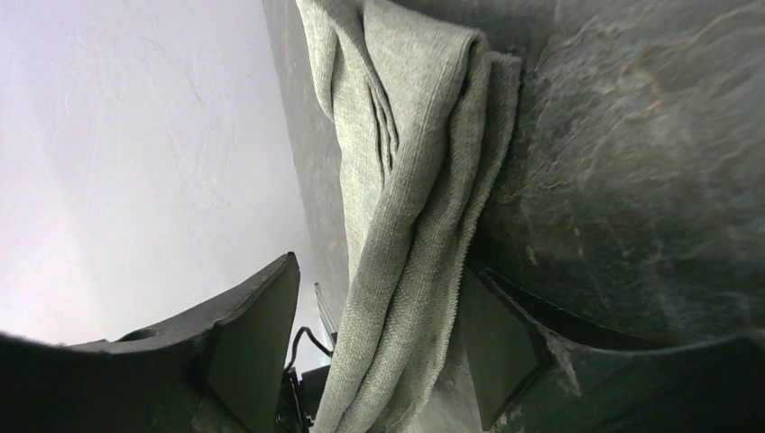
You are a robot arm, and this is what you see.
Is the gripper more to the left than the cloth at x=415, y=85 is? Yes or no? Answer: Yes.
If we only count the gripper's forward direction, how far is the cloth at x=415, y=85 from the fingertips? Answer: Close to 20 millimetres.
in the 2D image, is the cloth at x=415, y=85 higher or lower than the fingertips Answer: In the 2D image, the cloth at x=415, y=85 appears higher than the fingertips.
